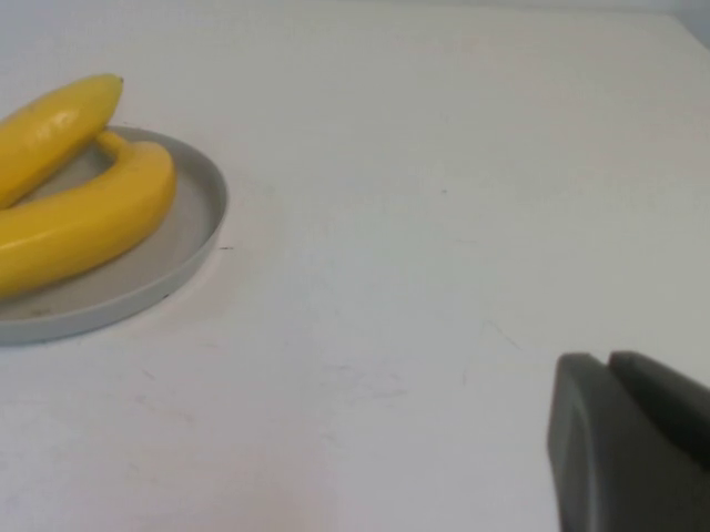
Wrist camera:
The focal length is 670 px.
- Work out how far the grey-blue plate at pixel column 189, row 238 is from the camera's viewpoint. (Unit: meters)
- 0.386 m
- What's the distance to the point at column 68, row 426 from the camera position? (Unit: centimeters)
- 28.8 cm
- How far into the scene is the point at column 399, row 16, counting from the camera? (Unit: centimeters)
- 70.9 cm
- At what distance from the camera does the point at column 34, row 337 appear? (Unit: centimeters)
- 31.9 cm
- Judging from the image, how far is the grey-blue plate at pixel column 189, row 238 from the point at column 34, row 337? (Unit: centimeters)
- 10.1 cm
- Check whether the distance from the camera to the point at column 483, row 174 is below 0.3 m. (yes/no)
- No
